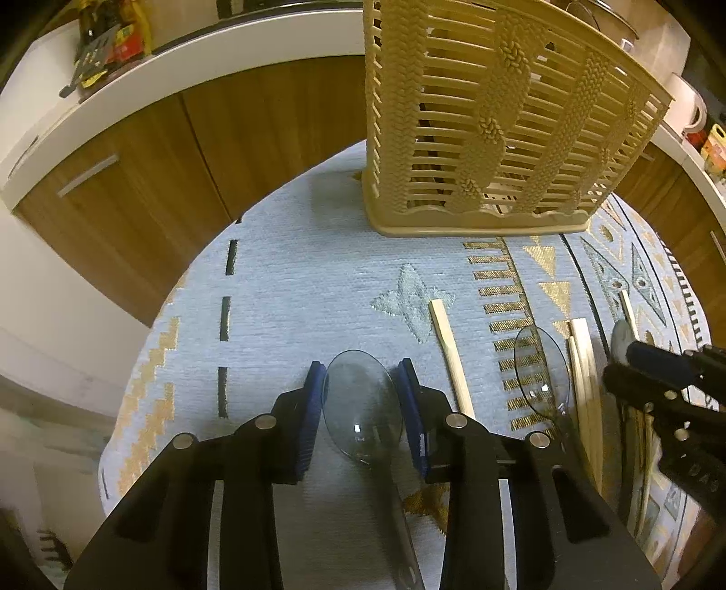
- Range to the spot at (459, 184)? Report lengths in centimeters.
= 13.0
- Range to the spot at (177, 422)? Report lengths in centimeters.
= 11.6
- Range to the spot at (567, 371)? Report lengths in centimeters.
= 12.6
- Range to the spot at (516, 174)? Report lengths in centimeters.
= 12.1
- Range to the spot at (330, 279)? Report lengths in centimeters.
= 15.2
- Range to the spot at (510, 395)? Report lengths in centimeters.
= 12.3
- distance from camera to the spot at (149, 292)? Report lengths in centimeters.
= 47.0
